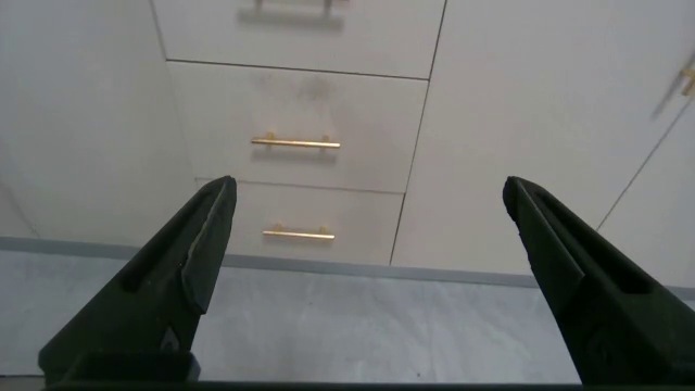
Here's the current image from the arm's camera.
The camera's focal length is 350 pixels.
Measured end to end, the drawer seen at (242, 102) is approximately 38 cm.
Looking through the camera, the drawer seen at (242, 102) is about 54 cm away.
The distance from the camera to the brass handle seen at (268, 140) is 57 cm.
